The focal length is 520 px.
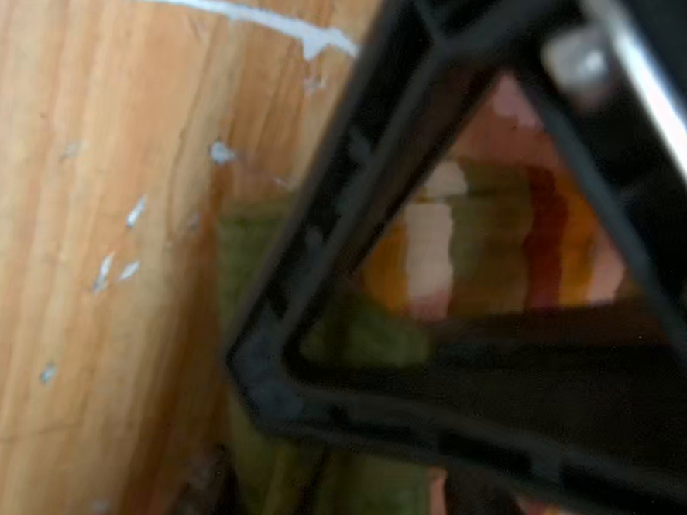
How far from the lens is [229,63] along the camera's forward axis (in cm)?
8.1

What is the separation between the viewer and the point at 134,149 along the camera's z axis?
0.079 meters

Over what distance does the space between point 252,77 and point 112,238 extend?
1.28 inches

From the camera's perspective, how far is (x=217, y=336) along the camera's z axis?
0.095 meters

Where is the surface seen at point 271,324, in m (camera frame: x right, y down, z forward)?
(-0.010, 0.008, 0.076)

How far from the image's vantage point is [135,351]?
0.090m

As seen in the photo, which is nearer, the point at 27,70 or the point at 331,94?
the point at 27,70

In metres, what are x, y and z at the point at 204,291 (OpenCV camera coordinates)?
(-0.024, 0.005, 0.092)

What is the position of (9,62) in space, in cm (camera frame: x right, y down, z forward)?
(-4.6, -2.5, 6.9)

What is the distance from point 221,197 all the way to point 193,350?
0.085ft

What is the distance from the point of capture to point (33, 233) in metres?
0.077

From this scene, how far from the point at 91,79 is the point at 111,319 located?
3.6 cm

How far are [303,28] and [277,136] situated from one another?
1.8cm

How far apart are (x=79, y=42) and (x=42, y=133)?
0.013m

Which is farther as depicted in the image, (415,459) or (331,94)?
(331,94)

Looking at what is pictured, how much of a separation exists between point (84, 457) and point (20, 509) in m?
0.011

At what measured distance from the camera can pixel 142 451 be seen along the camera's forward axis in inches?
3.79

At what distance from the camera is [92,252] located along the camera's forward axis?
82 millimetres

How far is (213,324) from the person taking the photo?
0.309 ft

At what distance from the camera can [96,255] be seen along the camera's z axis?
0.269 ft
